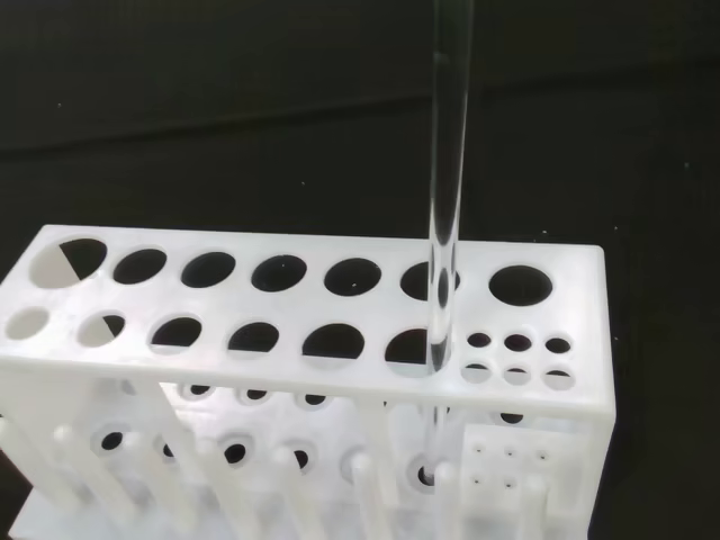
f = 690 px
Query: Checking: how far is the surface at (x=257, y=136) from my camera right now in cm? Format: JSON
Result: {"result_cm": 48.2}
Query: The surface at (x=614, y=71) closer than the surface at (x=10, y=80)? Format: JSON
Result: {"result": true}
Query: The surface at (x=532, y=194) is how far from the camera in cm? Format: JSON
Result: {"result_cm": 40.8}
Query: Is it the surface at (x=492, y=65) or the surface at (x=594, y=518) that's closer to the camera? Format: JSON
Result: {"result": "surface at (x=594, y=518)"}
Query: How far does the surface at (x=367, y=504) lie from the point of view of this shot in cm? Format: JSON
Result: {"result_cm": 23.2}
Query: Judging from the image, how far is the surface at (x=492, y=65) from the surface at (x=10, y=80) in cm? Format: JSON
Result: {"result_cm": 39.7}
